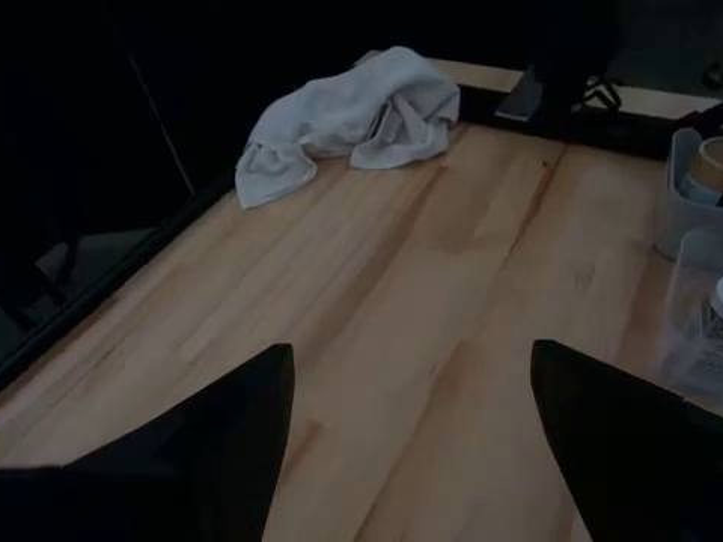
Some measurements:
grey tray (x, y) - x=683, y=211
